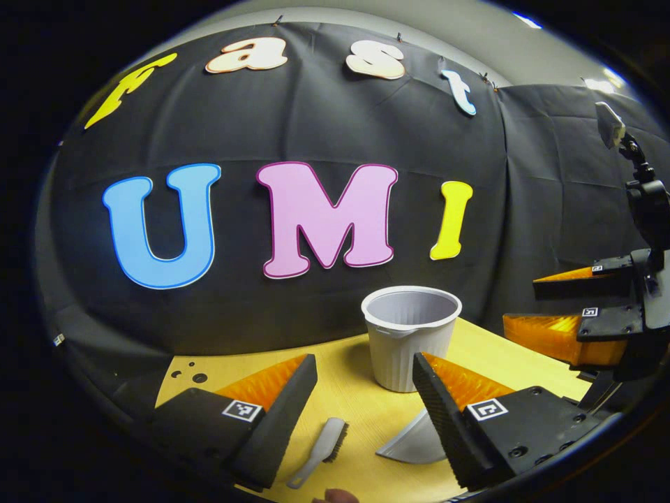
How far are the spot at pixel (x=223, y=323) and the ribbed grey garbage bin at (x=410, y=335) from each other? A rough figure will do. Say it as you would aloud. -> Nineteen inches
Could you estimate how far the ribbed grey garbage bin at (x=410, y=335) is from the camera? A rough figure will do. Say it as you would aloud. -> Fourteen inches
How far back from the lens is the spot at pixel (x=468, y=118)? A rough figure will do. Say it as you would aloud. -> Twenty-four inches
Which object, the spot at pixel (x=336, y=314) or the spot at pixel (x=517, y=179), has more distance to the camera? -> The spot at pixel (x=517, y=179)
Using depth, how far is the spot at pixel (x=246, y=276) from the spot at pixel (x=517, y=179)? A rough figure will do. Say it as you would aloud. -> Forty-five inches
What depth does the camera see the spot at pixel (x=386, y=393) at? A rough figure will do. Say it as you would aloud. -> Sixteen inches
